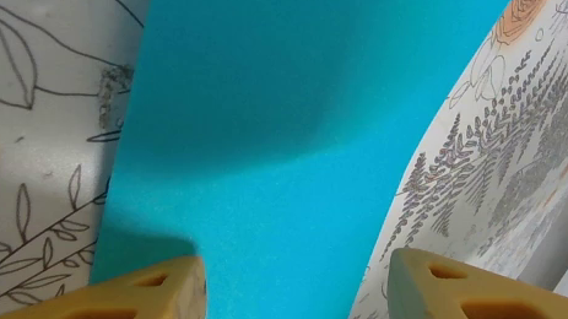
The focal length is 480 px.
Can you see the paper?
Yes.

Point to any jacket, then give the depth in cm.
I can't find the jacket in this picture.

